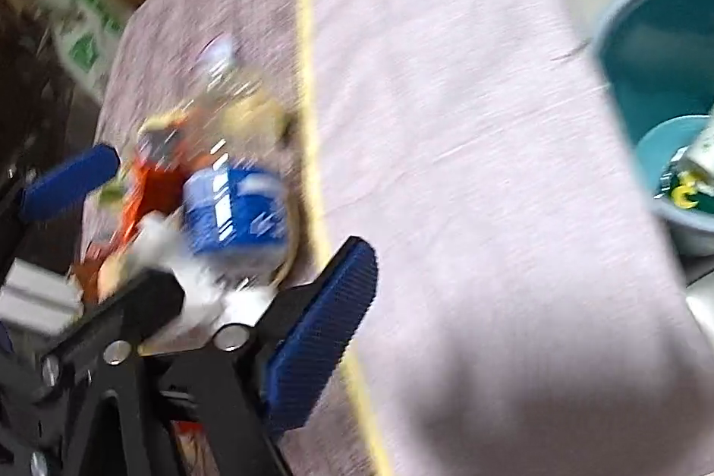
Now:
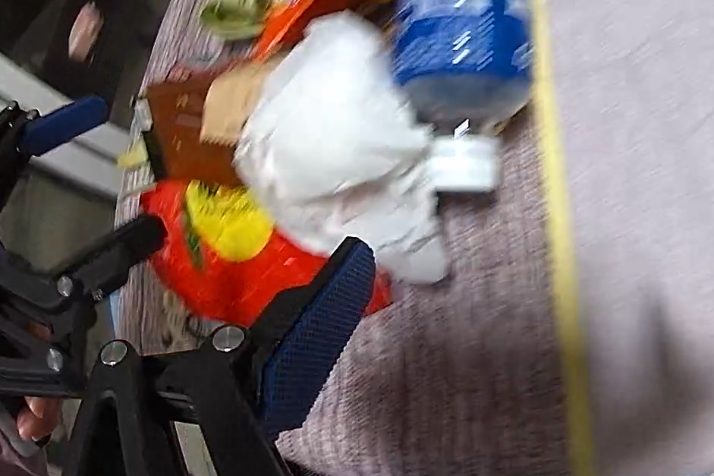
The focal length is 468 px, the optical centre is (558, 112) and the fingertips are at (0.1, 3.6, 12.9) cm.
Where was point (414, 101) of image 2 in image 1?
[211, 266]
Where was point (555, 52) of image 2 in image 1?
[324, 193]
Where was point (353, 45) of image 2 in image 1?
[159, 237]
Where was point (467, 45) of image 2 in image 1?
[220, 226]
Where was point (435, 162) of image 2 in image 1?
[229, 309]
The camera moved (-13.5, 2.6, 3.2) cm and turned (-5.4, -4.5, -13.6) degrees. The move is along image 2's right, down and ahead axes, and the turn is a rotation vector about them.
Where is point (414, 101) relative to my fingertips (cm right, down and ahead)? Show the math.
Same point in image 1: (211, 266)
Lens distortion: too large to triangulate
Depth: about 18.4 cm
Right of the camera: about -5.9 cm
Down from the camera: about -0.5 cm
Offset = (right, down, depth) - fingertips = (-5.9, -0.5, 18.4) - (0.1, 3.6, 12.9) = (-6.0, -4.1, 5.5) cm
Would closing now pinch that exact spot? no
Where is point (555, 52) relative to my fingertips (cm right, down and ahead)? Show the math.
Same point in image 1: (324, 193)
Lens distortion: too large to triangulate
Depth: about 26.0 cm
Right of the camera = (x - centre x) * depth / focal length = (555 - 558) * 26.0 / 468 = -0.2 cm
Down from the camera = (y - centre y) * depth / focal length = (52 - 112) * 26.0 / 468 = -3.3 cm
Offset = (right, down, depth) - fingertips = (-0.2, -3.3, 26.0) - (0.1, 3.6, 12.9) = (-0.3, -6.9, 13.1) cm
Would closing now pinch that exact spot? no
